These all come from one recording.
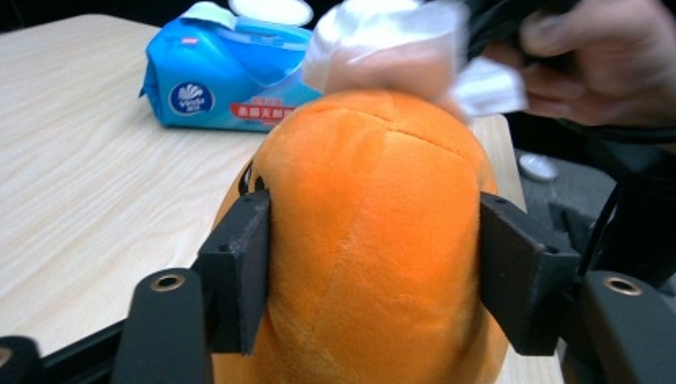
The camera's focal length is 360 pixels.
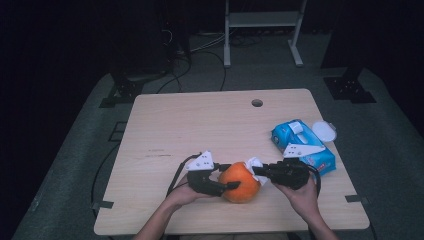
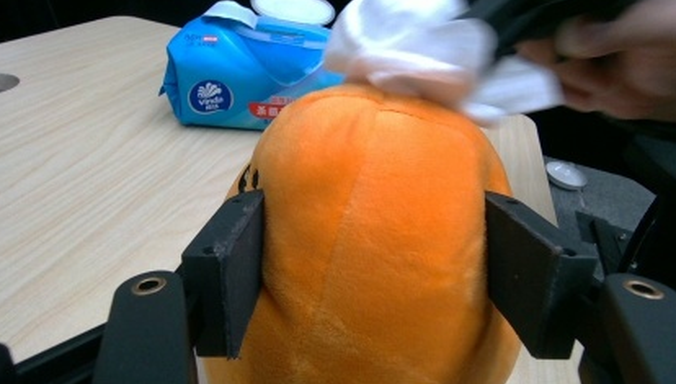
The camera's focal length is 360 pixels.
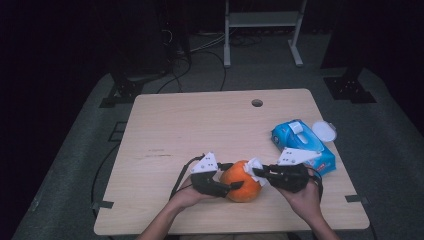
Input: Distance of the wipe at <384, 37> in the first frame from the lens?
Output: roughly 10.6 centimeters
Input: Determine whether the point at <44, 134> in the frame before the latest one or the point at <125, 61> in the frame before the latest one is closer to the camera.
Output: the point at <44, 134> in the frame before the latest one
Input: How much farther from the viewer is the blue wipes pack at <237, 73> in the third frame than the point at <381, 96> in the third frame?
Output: roughly 18.3 centimeters
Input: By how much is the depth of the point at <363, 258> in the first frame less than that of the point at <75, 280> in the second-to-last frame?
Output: 10.9 centimeters
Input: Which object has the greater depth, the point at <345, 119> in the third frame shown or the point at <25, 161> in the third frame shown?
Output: the point at <25, 161> in the third frame shown
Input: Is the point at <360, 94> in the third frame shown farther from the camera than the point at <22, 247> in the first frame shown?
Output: no
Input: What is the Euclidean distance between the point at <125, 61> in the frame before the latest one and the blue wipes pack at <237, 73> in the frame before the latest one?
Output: roughly 20.7 centimeters
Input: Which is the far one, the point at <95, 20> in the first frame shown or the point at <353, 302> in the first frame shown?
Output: the point at <95, 20> in the first frame shown
